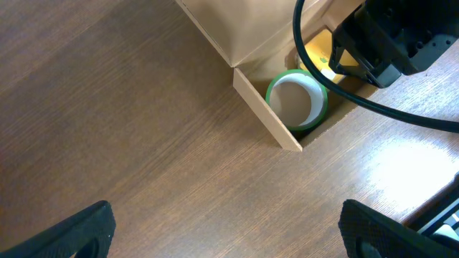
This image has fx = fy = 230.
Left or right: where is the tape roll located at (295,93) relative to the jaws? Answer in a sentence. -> From the hand's current position, the tape roll located at (295,93) is to the right.
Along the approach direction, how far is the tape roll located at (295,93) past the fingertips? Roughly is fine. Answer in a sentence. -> In the gripper's forward direction, the gap from the tips to the tape roll located at (295,93) measures 30 cm.
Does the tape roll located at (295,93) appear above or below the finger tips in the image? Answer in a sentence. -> The tape roll located at (295,93) appears above the finger tips in the image.
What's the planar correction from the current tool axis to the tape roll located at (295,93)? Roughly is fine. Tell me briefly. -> Go 11 cm right and 4 cm down.
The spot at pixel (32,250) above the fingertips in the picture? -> No.
